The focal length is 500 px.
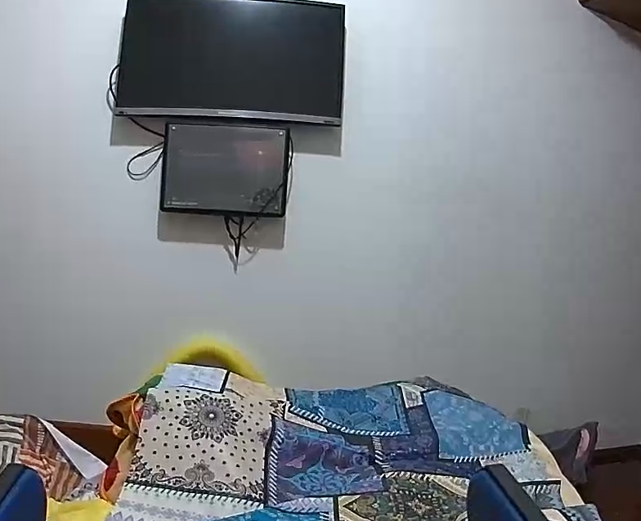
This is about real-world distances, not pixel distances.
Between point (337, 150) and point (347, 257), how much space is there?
0.366 m

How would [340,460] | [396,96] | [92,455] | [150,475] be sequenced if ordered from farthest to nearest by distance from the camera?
[396,96] → [92,455] → [340,460] → [150,475]

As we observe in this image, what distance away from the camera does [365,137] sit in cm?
169.7

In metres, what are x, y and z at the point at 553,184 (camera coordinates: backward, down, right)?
(-1.836, -0.321, 0.925)

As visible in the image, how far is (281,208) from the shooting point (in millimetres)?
1596

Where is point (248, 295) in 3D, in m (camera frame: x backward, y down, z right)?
(-1.673, 0.117, -0.242)

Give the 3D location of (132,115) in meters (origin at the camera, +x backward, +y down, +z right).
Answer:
(-1.520, -0.489, -0.596)

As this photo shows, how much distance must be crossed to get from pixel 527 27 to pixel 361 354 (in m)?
1.479

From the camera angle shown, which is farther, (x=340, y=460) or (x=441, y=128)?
(x=441, y=128)

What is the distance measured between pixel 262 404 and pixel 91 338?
0.972m

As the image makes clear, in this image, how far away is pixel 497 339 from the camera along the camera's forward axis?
1.847m

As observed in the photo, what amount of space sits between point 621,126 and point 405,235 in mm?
1178

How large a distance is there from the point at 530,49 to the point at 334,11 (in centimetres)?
81.5

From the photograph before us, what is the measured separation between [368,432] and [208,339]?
33.65 inches

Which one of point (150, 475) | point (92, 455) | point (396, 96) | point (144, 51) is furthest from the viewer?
point (396, 96)

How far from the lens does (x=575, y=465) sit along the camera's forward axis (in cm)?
159.2

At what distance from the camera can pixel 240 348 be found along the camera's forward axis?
5.525 ft

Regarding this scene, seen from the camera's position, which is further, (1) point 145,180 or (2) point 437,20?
(2) point 437,20

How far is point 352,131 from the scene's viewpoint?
1.688m

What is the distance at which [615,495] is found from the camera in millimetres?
1743

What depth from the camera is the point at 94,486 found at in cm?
90.2

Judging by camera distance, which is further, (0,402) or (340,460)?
(0,402)

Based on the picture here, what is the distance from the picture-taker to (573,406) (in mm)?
1954
